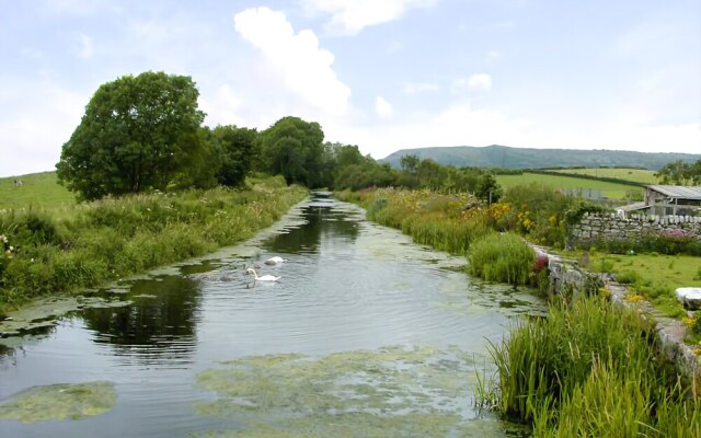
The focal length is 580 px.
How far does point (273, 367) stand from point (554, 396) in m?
3.57

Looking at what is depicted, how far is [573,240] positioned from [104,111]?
26.9 metres

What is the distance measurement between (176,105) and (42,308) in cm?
2557

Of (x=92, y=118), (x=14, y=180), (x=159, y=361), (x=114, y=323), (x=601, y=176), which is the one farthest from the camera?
(x=601, y=176)

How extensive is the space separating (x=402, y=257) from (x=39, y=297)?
34.9 ft

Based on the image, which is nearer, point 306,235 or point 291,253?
point 291,253

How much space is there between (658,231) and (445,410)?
1157 cm

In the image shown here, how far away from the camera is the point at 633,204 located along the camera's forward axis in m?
27.8

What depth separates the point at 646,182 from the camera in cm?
6203

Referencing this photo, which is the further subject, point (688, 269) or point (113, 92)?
point (113, 92)

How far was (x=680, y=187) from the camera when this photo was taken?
2705 cm

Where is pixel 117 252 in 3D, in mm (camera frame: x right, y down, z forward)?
(-5638, 809, 14078)

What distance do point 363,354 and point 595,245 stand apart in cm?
959

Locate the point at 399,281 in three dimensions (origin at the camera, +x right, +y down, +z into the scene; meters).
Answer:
(1.20, 1.55, 14.32)

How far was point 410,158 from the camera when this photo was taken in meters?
68.1

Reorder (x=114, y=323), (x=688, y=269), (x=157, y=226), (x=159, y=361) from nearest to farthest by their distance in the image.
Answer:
(x=159, y=361) < (x=114, y=323) < (x=688, y=269) < (x=157, y=226)

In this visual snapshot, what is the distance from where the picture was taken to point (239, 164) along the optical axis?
154 ft

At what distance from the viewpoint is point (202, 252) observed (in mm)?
17953

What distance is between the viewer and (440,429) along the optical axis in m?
6.01

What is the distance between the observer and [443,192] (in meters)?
36.9

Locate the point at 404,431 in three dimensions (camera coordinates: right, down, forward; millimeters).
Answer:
(552, 2168, 5914)

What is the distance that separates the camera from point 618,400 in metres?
4.95

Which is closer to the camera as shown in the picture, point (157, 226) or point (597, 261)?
point (597, 261)
